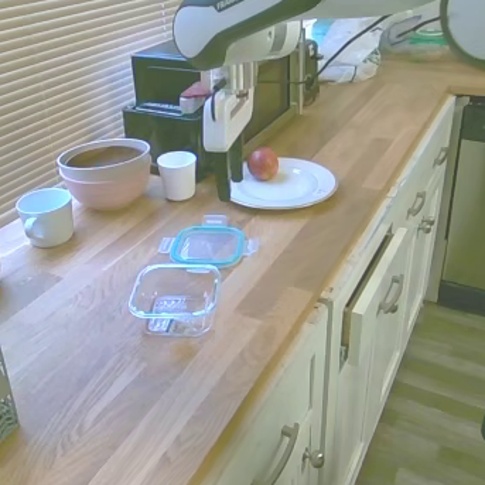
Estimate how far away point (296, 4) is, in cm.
57.4
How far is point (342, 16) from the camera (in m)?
0.59
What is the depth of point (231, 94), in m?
0.83
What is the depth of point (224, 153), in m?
0.85
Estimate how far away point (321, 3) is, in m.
0.57
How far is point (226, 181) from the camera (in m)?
0.88
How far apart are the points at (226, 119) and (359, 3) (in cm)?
29.1
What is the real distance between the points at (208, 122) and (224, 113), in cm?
2.6
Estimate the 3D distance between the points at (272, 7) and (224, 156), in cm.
30.0
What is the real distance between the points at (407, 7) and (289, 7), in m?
0.12
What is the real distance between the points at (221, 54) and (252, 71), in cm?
15.8
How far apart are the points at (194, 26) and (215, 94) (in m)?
0.13
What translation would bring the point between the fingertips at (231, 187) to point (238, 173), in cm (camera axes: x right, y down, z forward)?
1.4, -2.5, 3.0
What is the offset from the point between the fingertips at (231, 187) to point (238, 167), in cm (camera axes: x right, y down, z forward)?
1.4, -3.5, 2.6
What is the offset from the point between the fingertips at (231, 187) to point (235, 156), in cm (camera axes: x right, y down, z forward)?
0.8, -5.4, 1.9
